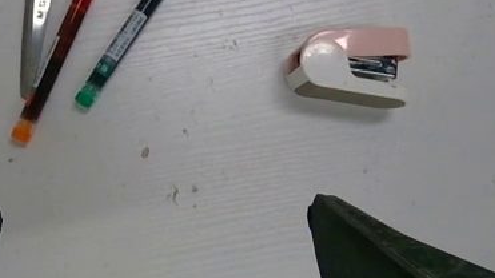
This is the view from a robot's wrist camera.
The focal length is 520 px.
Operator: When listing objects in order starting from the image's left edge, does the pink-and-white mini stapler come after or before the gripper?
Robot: after
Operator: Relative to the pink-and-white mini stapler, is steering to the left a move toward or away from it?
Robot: away from
